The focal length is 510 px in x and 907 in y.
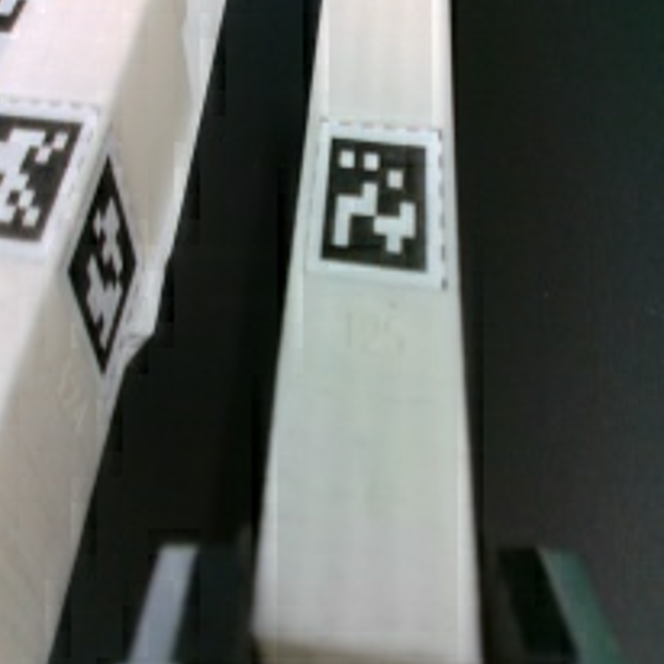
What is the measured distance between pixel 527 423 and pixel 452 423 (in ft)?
0.17

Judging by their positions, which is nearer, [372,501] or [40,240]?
[372,501]

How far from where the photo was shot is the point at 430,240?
0.09 metres

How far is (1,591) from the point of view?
84 mm

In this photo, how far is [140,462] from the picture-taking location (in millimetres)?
114

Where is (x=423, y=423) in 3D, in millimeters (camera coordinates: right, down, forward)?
(13, 7, 72)

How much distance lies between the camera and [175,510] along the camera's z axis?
0.360 ft

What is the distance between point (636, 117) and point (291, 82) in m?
0.11

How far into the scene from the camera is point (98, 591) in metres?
0.10

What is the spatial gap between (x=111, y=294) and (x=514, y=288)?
9.8 centimetres

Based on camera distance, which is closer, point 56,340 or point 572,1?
point 56,340

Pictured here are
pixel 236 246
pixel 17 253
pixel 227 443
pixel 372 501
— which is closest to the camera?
pixel 372 501

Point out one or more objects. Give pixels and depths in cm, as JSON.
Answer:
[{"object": "white square-post leg", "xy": [372, 381], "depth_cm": 7.5}]

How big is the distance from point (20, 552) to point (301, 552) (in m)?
0.05

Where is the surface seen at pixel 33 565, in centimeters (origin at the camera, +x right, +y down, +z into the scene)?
(-5.3, 2.3, 9.2)

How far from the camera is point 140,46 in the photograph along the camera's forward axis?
12.2cm

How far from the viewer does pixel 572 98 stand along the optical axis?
158 millimetres

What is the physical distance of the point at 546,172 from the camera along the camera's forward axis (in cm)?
14.7
